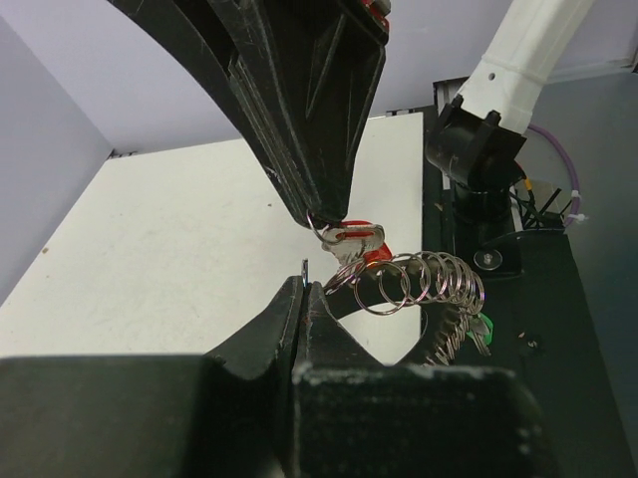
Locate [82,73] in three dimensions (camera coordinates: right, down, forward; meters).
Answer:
(-0.479, -0.348, 0.790)

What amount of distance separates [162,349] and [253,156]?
0.379 meters

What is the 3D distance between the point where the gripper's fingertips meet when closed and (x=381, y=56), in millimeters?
96

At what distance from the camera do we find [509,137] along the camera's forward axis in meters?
0.378

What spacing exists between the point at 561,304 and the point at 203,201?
0.553 m

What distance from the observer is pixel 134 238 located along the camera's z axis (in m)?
0.680

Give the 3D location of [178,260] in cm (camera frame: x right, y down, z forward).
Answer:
(-21.6, 2.6, 61.2)

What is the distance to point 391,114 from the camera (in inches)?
28.12

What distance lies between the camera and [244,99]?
0.463ft

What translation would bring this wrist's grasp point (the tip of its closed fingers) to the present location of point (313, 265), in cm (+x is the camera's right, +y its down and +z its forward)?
(0.0, 1.2, 38.0)

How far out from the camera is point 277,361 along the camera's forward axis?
0.074 meters

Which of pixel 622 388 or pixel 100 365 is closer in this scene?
pixel 100 365

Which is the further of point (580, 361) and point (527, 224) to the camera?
point (527, 224)

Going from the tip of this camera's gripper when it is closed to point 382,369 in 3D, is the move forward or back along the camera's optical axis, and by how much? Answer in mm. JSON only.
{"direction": "back", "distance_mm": 116}

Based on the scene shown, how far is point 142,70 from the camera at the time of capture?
765mm

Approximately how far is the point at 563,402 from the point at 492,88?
0.298m

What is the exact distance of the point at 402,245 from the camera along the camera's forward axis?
1.668 ft

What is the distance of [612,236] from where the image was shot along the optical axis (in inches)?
17.02

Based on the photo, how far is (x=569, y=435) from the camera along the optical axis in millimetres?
333

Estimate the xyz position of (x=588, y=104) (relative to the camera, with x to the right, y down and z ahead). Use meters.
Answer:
(0.398, -0.204, 0.567)

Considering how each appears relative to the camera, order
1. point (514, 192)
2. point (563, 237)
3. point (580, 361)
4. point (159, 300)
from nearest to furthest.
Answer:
point (580, 361) < point (563, 237) < point (514, 192) < point (159, 300)

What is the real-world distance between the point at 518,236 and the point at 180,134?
2.384 feet

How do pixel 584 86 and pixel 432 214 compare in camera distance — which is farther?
pixel 584 86

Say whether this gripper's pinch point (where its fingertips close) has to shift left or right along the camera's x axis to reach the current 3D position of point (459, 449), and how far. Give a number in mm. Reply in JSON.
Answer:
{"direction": "right", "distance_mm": 16}

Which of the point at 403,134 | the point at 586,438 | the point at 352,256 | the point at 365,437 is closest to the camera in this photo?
the point at 365,437

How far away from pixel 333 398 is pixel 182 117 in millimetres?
905

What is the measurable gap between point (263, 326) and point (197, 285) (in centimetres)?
49.8
